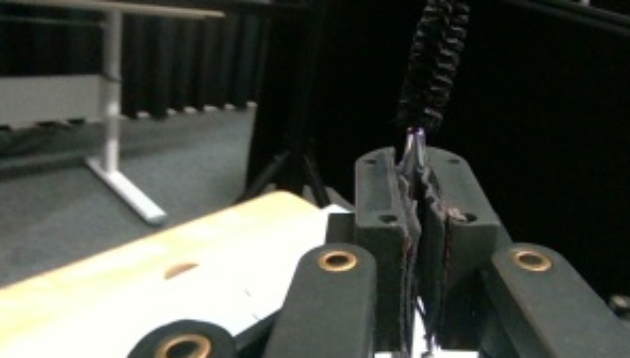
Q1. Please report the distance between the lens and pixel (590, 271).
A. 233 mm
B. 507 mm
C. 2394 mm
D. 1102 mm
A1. D. 1102 mm

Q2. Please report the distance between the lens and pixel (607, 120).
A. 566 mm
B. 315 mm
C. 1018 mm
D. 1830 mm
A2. C. 1018 mm

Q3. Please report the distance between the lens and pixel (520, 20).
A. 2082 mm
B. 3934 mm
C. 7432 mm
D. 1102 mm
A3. D. 1102 mm

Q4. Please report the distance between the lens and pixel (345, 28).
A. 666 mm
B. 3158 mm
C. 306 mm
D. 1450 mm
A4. D. 1450 mm

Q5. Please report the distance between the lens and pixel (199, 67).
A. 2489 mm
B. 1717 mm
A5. A. 2489 mm

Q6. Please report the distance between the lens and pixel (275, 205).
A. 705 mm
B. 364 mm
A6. A. 705 mm

